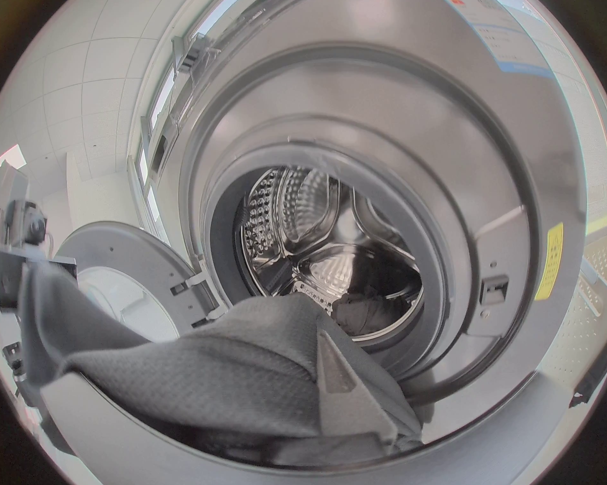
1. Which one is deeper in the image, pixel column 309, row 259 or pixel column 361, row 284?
Pixel column 309, row 259.
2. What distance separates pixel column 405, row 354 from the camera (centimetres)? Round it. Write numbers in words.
Thirteen centimetres.
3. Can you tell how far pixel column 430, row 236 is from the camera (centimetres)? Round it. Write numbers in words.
Nine centimetres.
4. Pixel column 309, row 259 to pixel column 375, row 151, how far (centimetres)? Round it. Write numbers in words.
Forty-five centimetres.
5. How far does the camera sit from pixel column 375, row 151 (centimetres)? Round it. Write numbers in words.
Nine centimetres.
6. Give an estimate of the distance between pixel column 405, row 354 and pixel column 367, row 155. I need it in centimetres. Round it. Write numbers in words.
Eighteen centimetres.
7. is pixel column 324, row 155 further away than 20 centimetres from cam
Nope.
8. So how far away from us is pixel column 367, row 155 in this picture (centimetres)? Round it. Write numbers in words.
Nine centimetres.
